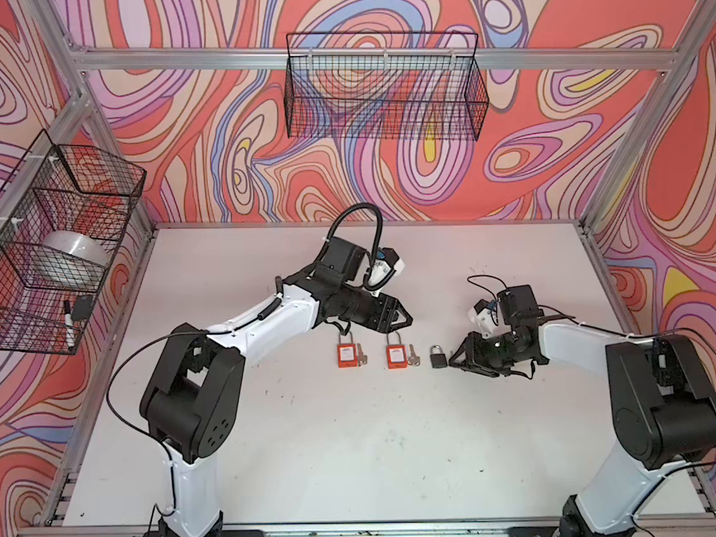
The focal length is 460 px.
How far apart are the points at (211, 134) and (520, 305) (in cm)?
77.2
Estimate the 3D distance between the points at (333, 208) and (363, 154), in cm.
18.3
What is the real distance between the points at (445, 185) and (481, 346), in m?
0.484
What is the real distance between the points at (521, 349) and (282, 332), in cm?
40.5
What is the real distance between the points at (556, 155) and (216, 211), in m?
0.884
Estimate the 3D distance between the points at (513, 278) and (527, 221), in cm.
25.0
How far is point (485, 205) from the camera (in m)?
1.260
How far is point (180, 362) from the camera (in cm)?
51.1
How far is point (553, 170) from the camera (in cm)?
117.3
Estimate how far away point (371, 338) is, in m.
1.011
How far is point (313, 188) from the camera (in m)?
1.195
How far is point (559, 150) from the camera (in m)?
1.133
